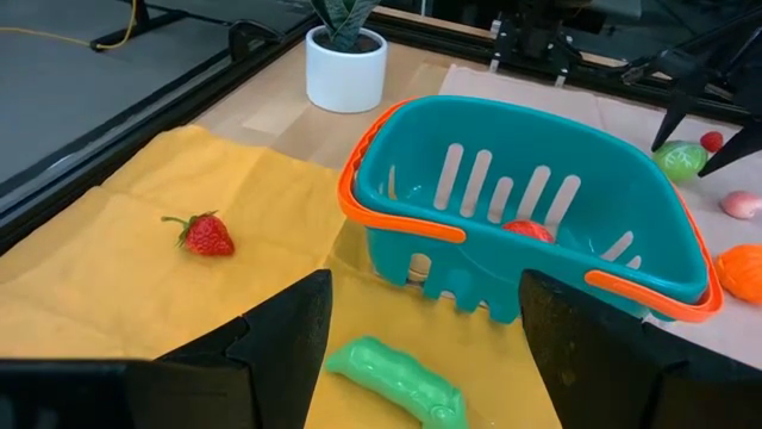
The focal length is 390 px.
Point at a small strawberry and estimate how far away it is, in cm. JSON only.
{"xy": [205, 237], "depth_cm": 27.9}
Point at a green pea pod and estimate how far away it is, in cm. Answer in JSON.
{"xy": [382, 368], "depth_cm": 22.1}
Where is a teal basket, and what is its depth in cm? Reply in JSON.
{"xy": [464, 165], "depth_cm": 34.7}
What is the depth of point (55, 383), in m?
0.035
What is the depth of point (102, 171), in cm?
33.5
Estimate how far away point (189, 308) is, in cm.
25.7
